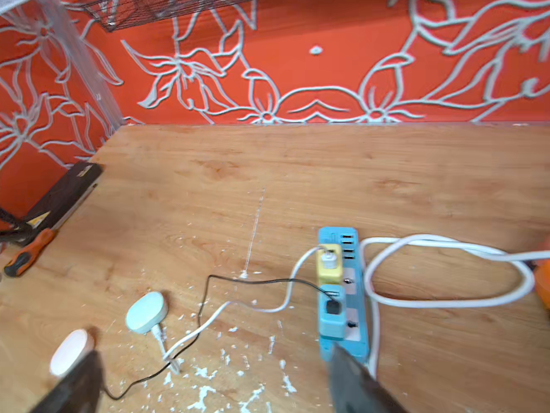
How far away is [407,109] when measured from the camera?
62.4 cm

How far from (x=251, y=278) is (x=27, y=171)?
641mm

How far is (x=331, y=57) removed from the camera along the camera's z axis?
1.915 feet

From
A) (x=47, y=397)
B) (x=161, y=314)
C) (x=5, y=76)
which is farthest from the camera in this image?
(x=5, y=76)

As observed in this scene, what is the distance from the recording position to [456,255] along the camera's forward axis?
0.415 metres

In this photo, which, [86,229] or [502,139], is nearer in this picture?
[86,229]

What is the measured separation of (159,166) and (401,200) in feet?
1.656

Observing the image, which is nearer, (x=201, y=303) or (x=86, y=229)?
(x=201, y=303)

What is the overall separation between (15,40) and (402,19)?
82.1cm

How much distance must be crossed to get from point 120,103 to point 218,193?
1.705ft

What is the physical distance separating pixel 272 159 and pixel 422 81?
0.989ft

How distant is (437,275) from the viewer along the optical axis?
0.400 metres

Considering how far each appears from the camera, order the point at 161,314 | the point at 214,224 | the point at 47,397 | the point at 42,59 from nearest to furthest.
the point at 47,397 → the point at 161,314 → the point at 214,224 → the point at 42,59

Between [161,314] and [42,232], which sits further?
[42,232]

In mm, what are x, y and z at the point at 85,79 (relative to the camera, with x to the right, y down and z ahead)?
(-561, -352, 724)

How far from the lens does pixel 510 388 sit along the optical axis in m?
0.319

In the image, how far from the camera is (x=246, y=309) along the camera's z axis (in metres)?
0.386

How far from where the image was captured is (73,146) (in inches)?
27.92

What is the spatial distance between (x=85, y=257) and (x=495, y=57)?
31.19 inches

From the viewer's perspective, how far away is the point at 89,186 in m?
0.622

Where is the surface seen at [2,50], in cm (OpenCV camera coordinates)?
(-61.7, -33.2, 51.6)

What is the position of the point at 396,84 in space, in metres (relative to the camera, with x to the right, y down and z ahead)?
(0.224, -0.219, 0.597)

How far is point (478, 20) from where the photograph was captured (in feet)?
1.720
